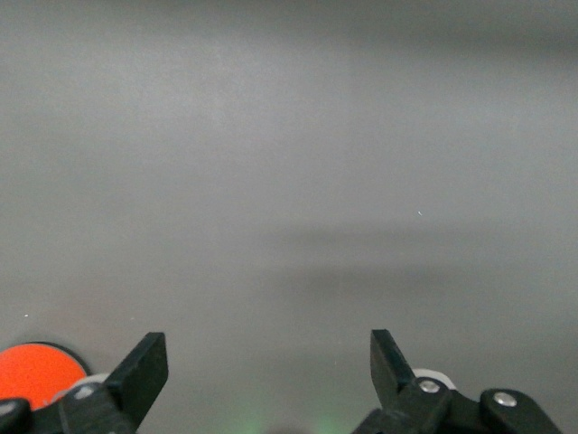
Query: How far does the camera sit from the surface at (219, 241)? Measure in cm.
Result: That's 61cm.
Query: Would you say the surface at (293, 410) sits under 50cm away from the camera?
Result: No.
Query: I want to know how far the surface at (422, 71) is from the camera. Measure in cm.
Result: Approximately 57cm.
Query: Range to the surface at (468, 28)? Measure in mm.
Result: Somewhere near 555mm.
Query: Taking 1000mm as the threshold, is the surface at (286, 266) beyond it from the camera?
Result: No.
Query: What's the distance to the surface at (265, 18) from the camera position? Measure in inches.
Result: It's roughly 21in from the lens.
